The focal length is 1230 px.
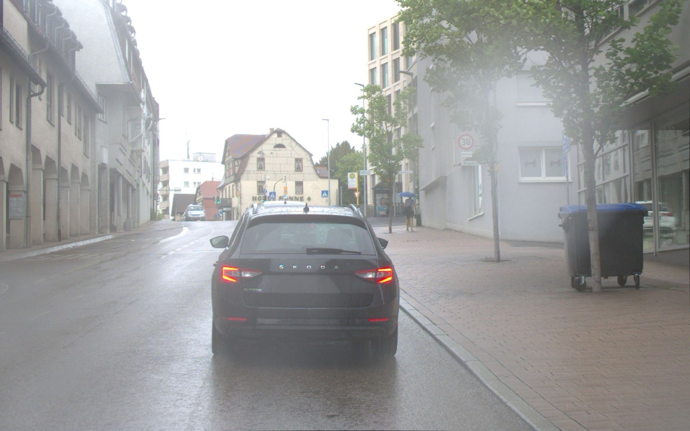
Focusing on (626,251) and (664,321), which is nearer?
(664,321)

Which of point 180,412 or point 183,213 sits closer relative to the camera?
point 180,412

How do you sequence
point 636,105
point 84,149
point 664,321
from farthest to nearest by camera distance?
point 84,149, point 636,105, point 664,321

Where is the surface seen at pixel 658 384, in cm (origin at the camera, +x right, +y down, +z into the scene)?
(260, 142, 1014)

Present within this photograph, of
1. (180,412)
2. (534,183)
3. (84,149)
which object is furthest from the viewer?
(84,149)

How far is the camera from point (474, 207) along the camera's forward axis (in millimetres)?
51327

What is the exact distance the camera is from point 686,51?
60.6ft

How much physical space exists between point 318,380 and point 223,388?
3.13 ft

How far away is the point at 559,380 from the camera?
34.1 feet

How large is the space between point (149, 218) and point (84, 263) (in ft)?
150

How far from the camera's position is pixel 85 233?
56.5 m

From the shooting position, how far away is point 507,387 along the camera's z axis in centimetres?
1003

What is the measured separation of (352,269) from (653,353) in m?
3.24

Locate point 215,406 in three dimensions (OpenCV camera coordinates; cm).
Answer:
(-94, 144, 912)

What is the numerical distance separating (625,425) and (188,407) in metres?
3.21

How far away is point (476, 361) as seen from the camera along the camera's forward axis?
11.6 metres

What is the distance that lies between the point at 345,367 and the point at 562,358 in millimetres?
2255

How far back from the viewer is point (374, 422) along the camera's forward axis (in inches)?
343

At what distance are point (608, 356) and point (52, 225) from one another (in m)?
36.8

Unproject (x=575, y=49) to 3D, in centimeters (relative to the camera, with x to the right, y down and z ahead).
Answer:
(374, -257, 1975)

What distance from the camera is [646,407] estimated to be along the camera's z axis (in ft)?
29.3

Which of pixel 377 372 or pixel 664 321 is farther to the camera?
pixel 664 321

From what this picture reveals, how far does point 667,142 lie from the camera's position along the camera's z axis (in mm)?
25092
